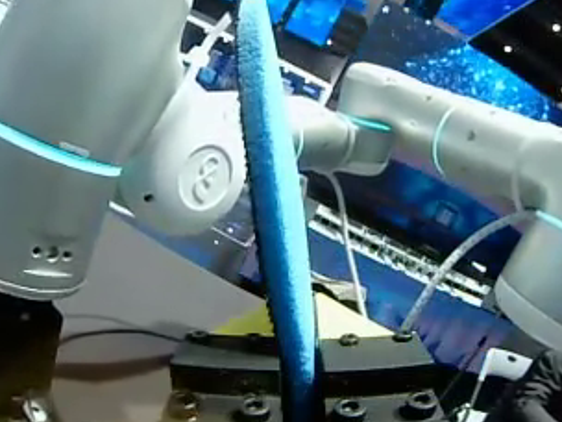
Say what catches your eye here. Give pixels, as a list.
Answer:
- insole (270, 174)

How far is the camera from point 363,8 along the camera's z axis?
19.927ft

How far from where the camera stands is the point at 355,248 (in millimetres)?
2375

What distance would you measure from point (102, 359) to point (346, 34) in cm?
666.6

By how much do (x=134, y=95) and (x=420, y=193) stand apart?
230.1 cm

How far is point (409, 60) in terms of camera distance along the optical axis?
211.8cm

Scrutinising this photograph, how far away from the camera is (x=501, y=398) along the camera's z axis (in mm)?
1216

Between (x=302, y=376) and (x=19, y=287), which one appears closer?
(x=302, y=376)

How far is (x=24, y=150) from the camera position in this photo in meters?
0.14

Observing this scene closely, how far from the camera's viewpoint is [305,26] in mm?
6196

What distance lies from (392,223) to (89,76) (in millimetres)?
2344

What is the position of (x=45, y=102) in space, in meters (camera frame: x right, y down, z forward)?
(-0.104, -0.042, 0.143)

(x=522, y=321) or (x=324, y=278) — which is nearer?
(x=522, y=321)

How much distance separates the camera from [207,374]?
0.08 m

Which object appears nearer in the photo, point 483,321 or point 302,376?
point 302,376

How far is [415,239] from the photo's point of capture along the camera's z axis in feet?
7.75

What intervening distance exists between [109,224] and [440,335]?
201.9 cm

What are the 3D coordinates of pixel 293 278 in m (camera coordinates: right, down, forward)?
(0.002, 0.014, 0.083)
